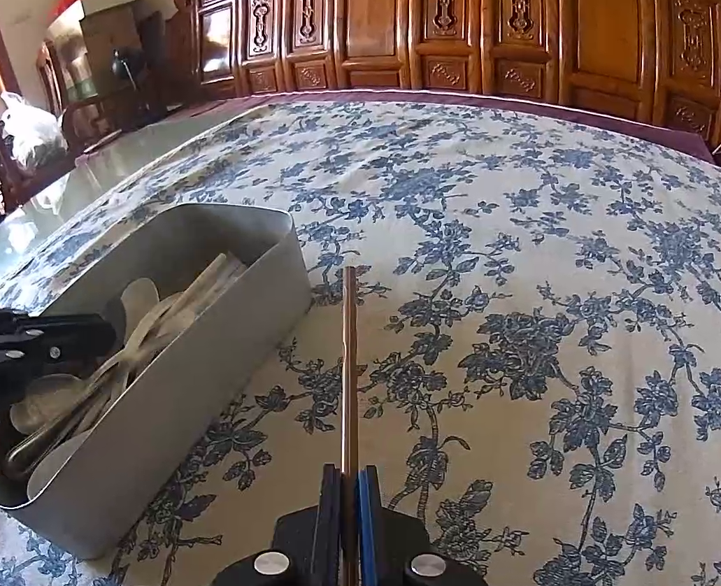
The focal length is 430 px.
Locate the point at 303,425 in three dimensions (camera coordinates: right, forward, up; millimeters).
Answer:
(-26, 191, -61)

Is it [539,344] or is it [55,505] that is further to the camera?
[539,344]

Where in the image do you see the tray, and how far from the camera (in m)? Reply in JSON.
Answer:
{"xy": [184, 421], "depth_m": 0.178}

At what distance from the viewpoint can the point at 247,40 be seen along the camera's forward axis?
145.5 centimetres

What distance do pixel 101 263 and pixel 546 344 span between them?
0.271 m

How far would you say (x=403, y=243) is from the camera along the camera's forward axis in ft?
0.987

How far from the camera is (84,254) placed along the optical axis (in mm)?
379

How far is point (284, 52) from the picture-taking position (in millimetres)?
1402

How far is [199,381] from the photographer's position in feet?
0.600

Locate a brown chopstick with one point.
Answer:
[347, 364]

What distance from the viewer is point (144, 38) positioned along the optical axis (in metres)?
1.650

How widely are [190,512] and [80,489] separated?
5.2 cm

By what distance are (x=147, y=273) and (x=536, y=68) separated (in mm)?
1165

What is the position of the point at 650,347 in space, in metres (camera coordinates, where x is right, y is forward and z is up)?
(0.162, 0.201, -0.022)

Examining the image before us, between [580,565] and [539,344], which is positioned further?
[539,344]

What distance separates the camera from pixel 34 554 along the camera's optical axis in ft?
0.461

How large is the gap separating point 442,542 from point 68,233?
0.536 meters

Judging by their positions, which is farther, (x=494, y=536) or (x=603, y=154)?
(x=603, y=154)

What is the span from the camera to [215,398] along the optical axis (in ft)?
0.638
